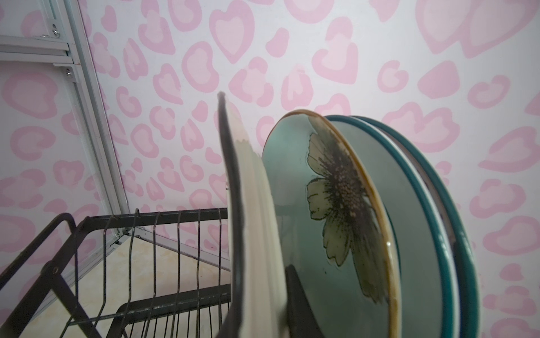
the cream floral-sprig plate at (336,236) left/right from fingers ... right: 0.04 m
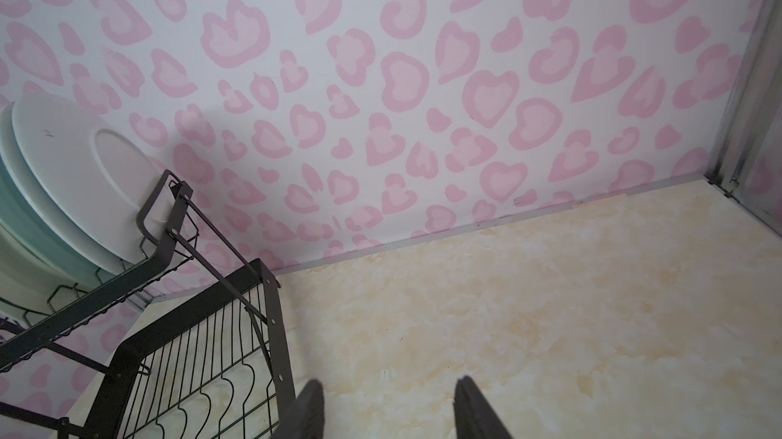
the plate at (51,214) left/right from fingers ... left: 0.28 m
